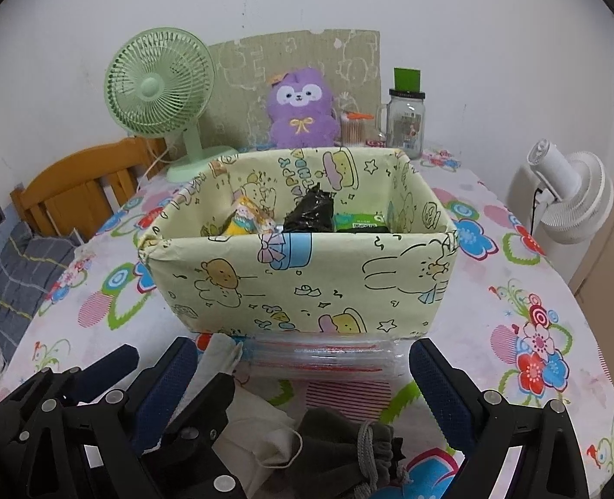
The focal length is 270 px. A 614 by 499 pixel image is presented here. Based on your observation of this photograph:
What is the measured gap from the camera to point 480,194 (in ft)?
1.186

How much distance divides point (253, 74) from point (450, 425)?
26.00 inches

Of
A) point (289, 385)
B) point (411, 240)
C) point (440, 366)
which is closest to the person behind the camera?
point (440, 366)

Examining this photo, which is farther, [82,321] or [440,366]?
[82,321]

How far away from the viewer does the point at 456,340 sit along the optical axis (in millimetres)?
177

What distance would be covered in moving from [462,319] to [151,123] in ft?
1.723

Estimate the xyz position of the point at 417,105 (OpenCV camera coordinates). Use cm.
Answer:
(20.6, -27.1, 41.4)

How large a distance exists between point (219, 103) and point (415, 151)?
456 millimetres

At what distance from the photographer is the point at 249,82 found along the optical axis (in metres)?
0.520

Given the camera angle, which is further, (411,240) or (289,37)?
(289,37)

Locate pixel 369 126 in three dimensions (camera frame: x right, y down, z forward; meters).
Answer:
(0.128, -0.255, 0.496)

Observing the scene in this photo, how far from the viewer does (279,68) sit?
50.1 centimetres

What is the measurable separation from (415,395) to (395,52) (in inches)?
25.14

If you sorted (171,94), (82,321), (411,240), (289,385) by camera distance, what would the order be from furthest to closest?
(171,94) → (82,321) → (289,385) → (411,240)

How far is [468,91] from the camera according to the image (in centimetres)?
48.5

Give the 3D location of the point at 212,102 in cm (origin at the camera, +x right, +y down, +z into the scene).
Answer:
(-22.6, -36.0, 54.5)

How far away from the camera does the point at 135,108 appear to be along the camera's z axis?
34.3cm

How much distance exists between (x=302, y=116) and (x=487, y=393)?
1.647ft

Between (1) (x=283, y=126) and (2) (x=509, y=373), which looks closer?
(2) (x=509, y=373)

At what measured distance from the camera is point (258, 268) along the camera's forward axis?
0.459 feet

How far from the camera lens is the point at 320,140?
475mm

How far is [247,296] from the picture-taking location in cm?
15.6

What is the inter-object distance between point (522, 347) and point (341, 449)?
6.84 inches
